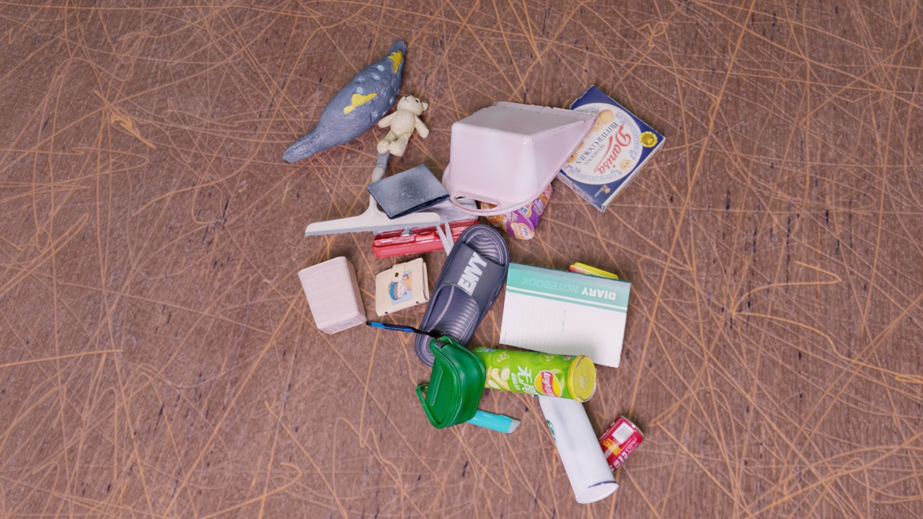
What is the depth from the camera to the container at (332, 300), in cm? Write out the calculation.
Edges: (322, 262), (345, 329)
True span parallel to the image plane ≈ 12.8 cm
Apparent span = √((345 - 322)² + (329 - 262)²) = 71 px
Focal length ≈ 660 px
Distance from the camera = focal length · true span / apparent span = 660 · 12.8 / 71 = 119.0 cm
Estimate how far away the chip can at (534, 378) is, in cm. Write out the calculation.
Edges: (485, 370), (596, 380)
True span parallel to the image plane ≈ 18.1 cm
Apparent span = √((596 - 485)² + (380 - 370)²) = 111 px
Distance from the camera = focal length · true span / apparent span = 660 · 18.1 / 111 = 107.6 cm
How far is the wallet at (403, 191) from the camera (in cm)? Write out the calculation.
Edges: (378, 203), (438, 180)
True span parallel to the image plane ≈ 11.4 cm
Apparent span = √((438 - 378)² + (203 - 180)²) = 64 px
Distance from the camera = focal length · true span / apparent span = 660 · 11.4 / 64 = 117.6 cm
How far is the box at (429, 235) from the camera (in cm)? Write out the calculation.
Edges: (375, 256), (477, 205)
True span parallel to the image plane ≈ 20.9 cm
Apparent span = √((477 - 375)² + (256 - 205)²) = 114 px
Distance from the camera = focal length · true span / apparent span = 660 · 20.9 / 114 = 121.0 cm
